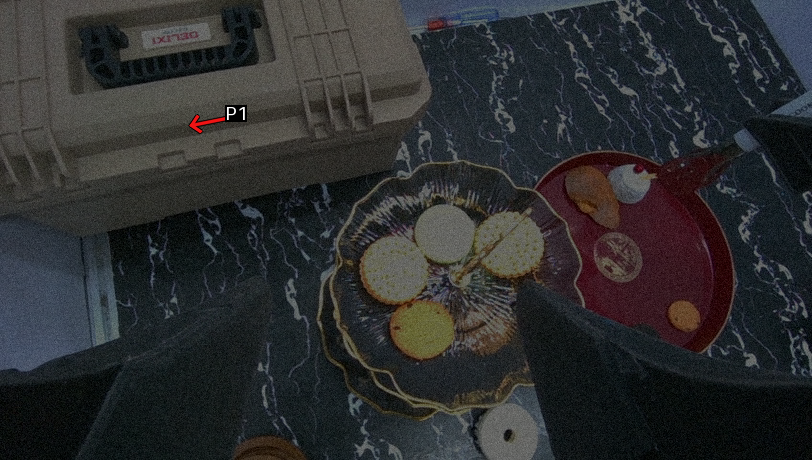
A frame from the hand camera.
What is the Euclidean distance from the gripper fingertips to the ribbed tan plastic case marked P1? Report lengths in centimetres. 28.8 cm
